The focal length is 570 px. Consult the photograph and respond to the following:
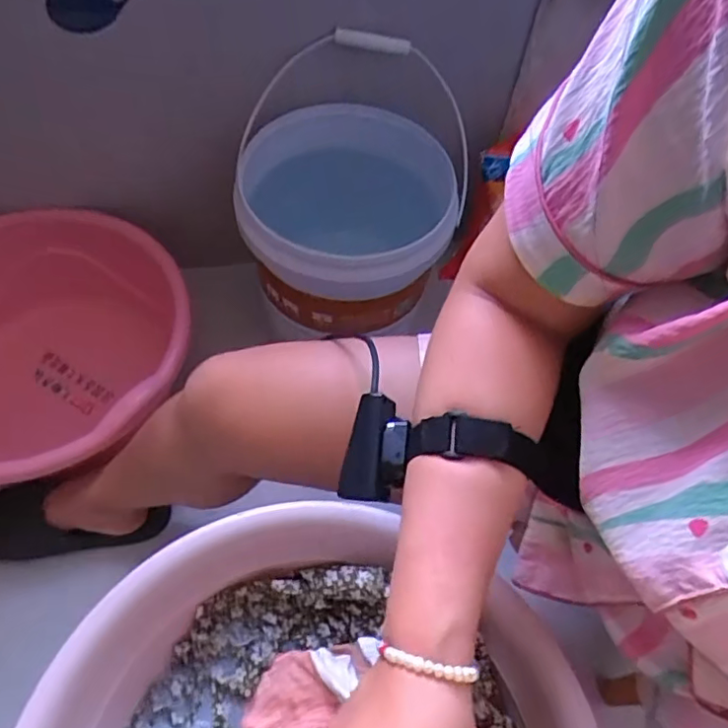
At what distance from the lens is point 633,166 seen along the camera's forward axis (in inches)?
10.04

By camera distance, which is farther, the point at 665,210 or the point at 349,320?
the point at 349,320

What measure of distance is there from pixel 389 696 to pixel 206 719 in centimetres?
26.2

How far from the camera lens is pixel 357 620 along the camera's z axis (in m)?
0.492

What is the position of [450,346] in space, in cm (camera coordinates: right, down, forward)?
(5.4, -1.1, 36.0)

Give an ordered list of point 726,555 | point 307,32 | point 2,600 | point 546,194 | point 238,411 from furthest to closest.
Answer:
point 2,600 → point 307,32 → point 238,411 → point 546,194 → point 726,555

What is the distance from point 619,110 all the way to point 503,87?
795mm

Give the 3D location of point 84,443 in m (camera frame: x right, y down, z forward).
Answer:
(-0.371, 0.105, 0.763)

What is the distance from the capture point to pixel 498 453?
1.075 ft

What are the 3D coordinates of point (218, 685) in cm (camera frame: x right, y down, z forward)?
(-12.2, 27.0, 48.3)

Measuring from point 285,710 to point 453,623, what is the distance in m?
0.243

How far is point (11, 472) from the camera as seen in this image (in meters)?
0.730

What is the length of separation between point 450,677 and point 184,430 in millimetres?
355

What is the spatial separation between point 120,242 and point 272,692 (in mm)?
739

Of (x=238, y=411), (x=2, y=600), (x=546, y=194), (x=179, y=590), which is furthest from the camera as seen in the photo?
(x=2, y=600)

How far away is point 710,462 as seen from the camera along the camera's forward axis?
0.273 meters

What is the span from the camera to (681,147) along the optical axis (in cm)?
24.2

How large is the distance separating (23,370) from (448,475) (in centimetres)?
108.7

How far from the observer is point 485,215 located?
3.451 ft

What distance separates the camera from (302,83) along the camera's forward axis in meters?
0.814

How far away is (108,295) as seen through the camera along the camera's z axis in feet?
3.507

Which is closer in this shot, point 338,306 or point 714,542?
point 714,542

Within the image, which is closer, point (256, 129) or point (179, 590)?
point (179, 590)
